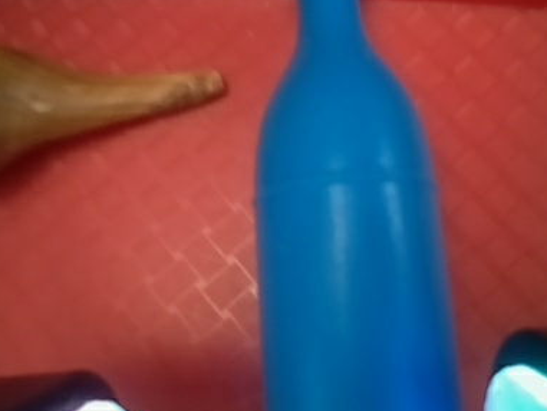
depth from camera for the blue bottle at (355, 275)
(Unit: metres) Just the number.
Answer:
0.079
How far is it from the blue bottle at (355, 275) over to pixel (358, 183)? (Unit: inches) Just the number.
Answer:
0.6
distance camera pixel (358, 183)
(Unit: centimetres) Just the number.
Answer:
8.1
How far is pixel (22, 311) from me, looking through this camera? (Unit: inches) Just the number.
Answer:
4.4
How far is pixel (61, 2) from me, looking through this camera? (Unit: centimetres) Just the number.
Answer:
12.3
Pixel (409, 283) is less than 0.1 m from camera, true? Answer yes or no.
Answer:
yes
